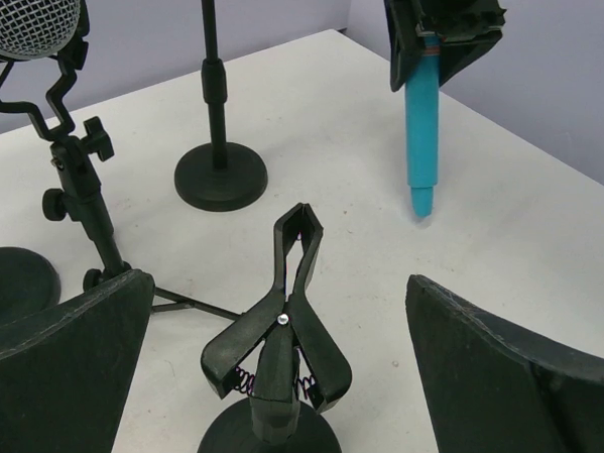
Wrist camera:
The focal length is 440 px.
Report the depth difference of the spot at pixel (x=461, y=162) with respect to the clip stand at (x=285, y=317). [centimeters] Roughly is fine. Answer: 43 centimeters
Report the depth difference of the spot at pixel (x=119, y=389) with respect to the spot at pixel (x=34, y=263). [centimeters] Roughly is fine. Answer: -29 centimeters
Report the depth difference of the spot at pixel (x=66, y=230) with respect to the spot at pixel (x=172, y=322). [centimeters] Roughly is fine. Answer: 6 centimeters
